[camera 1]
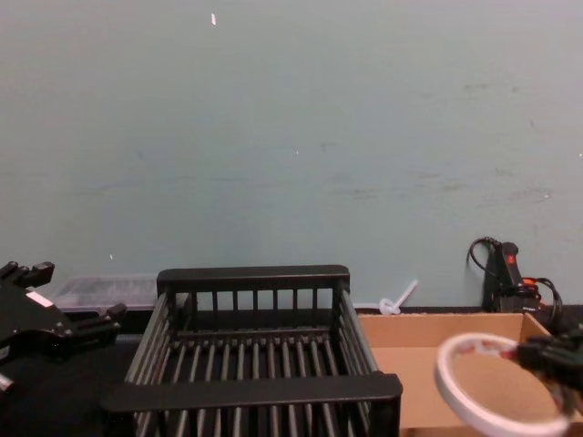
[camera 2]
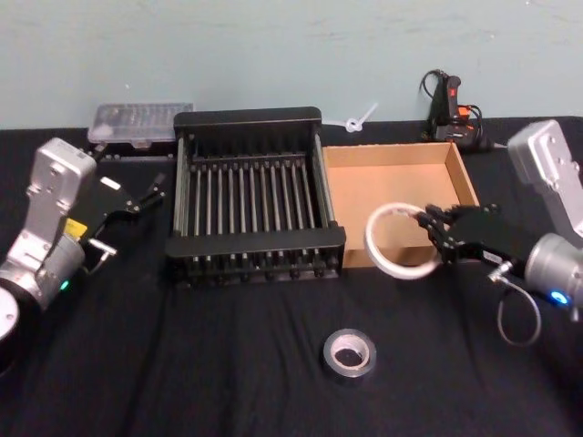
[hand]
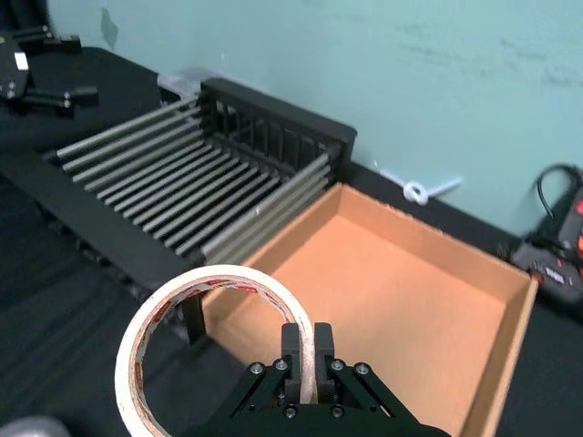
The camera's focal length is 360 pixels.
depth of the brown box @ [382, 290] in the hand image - 0.329 meters.
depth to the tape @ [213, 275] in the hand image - 0.190 meters.
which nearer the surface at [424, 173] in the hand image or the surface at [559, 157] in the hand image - The surface at [559, 157] in the hand image.
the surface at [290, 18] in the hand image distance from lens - 0.444 meters.
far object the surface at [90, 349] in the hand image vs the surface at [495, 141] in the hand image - The surface at [495, 141] in the hand image.
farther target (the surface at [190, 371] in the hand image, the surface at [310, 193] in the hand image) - The surface at [310, 193] in the hand image.
